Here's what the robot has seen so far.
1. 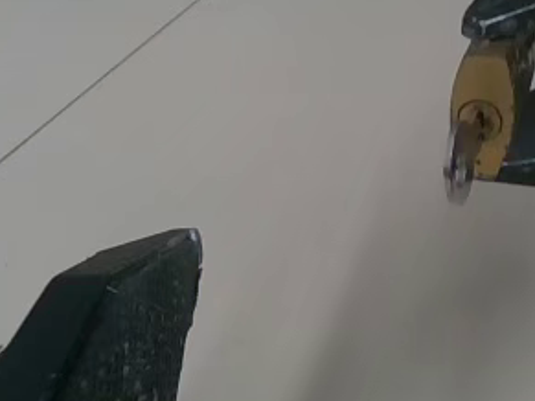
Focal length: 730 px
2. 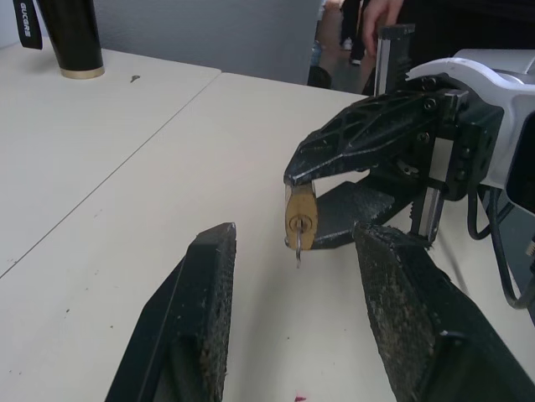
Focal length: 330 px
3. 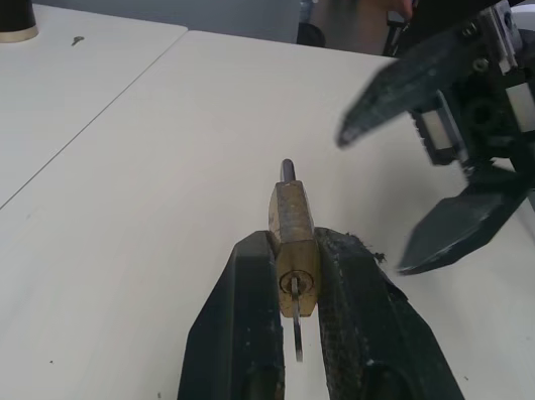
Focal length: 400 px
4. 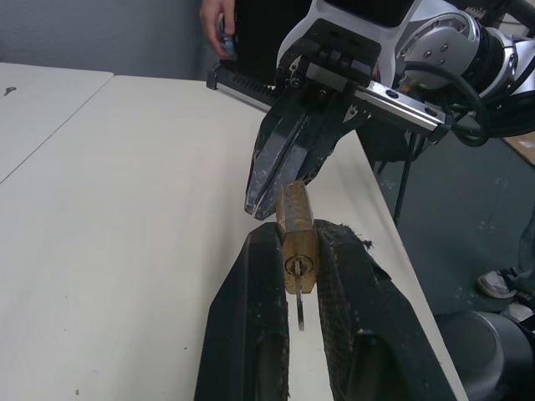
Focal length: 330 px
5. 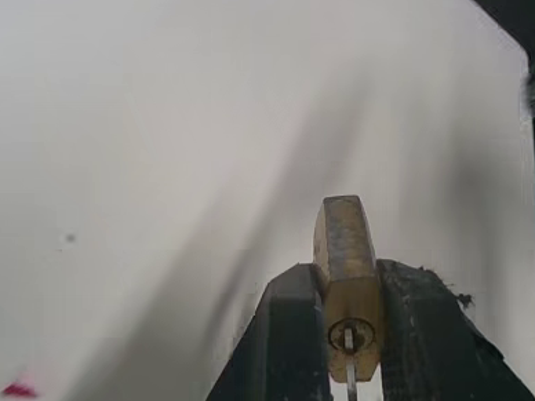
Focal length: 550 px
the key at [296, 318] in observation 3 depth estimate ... 9.5cm
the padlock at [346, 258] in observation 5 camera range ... 9.4cm
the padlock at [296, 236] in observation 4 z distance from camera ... 9.0cm
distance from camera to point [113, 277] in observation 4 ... 24.8cm
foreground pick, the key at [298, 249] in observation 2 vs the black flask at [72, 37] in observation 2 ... the key
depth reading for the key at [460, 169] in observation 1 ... 11.7cm
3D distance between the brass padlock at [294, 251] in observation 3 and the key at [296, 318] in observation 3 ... 1.7cm
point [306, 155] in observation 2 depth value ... 11.3cm
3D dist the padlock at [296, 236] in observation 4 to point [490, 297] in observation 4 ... 116.7cm
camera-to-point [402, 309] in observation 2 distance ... 6.9cm
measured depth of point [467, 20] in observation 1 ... 10.9cm
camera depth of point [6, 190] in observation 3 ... 28.8cm
